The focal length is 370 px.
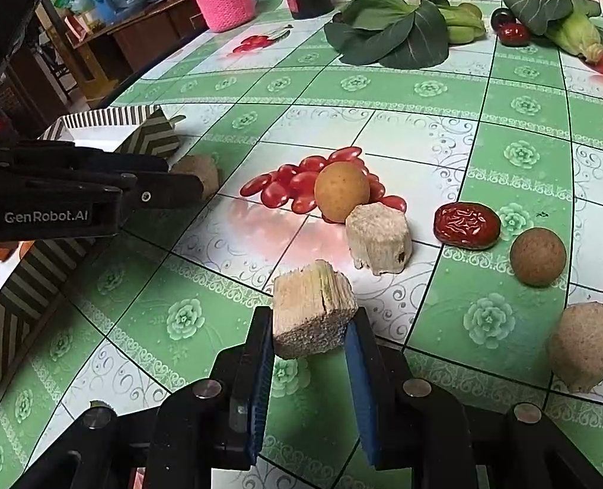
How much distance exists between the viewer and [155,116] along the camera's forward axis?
0.789 feet

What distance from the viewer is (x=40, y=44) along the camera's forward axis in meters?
2.941

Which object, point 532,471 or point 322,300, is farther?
point 322,300

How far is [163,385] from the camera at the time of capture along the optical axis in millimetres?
146

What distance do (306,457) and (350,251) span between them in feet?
0.281

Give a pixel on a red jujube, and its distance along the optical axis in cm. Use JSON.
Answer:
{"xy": [468, 225], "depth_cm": 13.7}

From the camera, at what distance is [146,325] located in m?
0.170

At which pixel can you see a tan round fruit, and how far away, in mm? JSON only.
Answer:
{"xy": [341, 183], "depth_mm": 158}

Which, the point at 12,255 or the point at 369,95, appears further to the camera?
the point at 12,255

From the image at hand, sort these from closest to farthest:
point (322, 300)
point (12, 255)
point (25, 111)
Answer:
1. point (322, 300)
2. point (12, 255)
3. point (25, 111)

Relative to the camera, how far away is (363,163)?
19.5cm

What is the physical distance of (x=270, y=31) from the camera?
15.83 inches

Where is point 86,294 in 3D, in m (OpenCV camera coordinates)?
(-0.133, 0.032, 0.197)

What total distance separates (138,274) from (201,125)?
0.144 metres

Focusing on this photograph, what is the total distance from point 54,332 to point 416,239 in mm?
212

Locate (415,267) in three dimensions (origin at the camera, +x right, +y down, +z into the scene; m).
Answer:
(0.048, 0.010, 0.148)

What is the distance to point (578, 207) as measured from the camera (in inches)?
5.41

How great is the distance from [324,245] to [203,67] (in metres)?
0.320

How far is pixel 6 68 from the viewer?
7.707 feet
